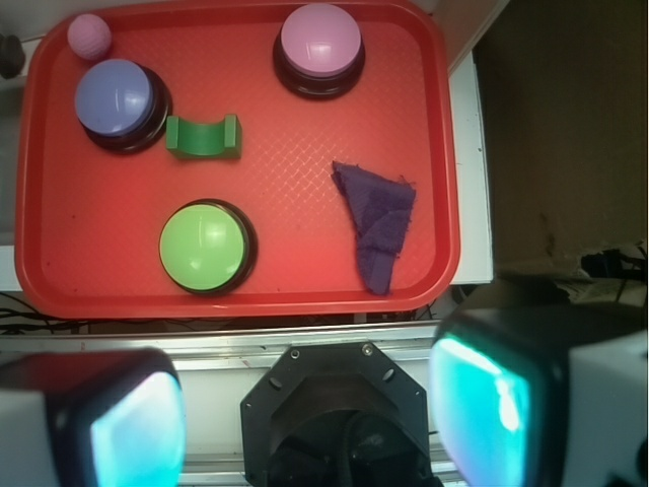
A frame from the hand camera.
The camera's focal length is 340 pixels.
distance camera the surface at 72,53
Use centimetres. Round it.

31

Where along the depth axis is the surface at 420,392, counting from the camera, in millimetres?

268

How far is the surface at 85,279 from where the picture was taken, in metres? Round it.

0.30

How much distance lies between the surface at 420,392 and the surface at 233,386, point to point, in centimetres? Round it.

16

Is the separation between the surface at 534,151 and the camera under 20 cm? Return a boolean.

false

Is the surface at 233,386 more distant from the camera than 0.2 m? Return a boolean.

true

